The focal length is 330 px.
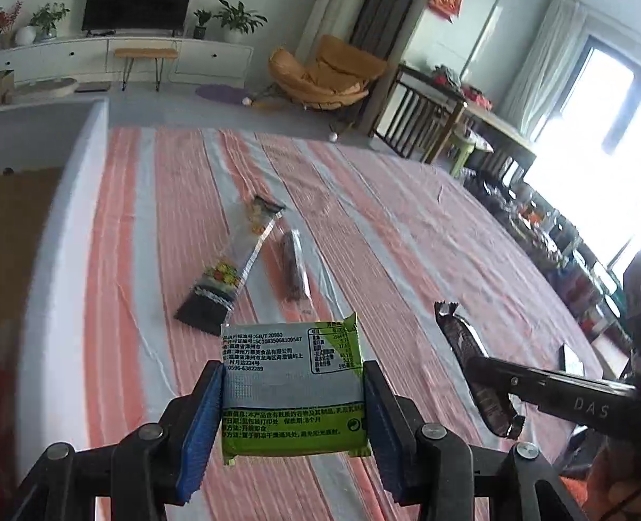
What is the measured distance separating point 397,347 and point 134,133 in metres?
0.523

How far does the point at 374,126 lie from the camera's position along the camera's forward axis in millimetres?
2517

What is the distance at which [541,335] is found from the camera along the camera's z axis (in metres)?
0.483

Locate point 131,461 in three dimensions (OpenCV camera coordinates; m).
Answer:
(-0.043, 0.046, 0.055)

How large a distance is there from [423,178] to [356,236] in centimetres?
41.5

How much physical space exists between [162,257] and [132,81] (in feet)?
8.426

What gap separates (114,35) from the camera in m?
1.723

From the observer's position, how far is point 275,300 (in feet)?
1.056

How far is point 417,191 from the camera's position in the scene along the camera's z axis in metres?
0.689

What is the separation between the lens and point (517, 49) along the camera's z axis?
2473 millimetres

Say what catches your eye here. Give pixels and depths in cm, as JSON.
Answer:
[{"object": "striped tablecloth", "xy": [392, 239], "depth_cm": 49.2}, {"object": "small dark stick packet", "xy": [293, 264], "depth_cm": 35.1}, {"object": "white box", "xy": [73, 218], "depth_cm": 19.2}, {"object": "green snack packet", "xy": [291, 388], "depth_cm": 10.3}]

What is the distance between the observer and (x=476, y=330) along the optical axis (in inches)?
16.28

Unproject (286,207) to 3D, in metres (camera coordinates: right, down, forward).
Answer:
(-0.047, -0.073, 0.450)

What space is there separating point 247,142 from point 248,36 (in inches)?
97.37

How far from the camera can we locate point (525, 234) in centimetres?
88.7

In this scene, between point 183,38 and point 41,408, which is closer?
point 41,408

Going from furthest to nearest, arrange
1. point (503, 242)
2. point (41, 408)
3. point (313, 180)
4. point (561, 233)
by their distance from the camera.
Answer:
point (561, 233) → point (503, 242) → point (313, 180) → point (41, 408)

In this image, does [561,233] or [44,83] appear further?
[44,83]
